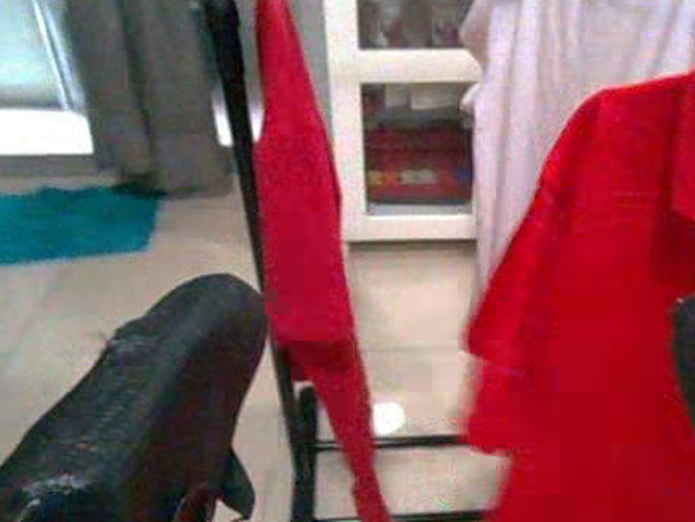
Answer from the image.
Operator: I'd like the distance from the camera to the pale shirt at <613, 24>.
Robot: About 0.598m
Operator: Can you tell how far the point at <71, 473> is from the camera?
Robot: About 0.061m
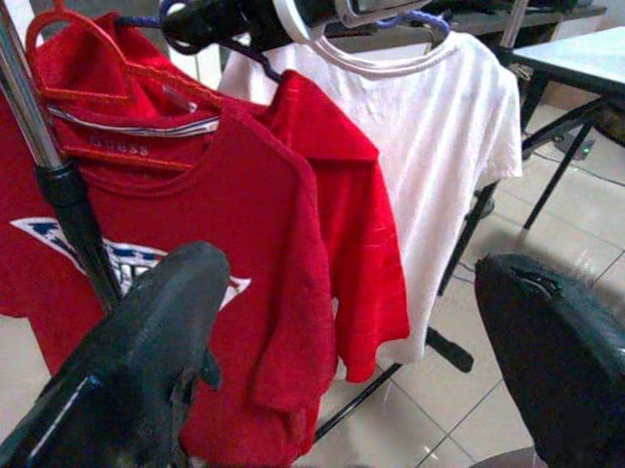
Operator: I'd like the distance from the camera to the white shirt at <430, 147>.
Robot: About 0.554m
Operator: Can you tell how far the point at <387, 335> is from the camera?
Robot: About 0.461m
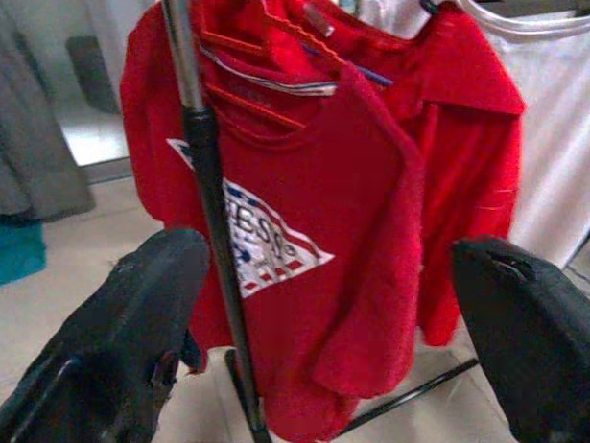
Operator: I'd like the distance from the camera to the printed red shirt at <301, 247>.
Robot: About 0.407m
Operator: Can you tell how far the point at <157, 181> is from the camera?
Robot: About 0.449m
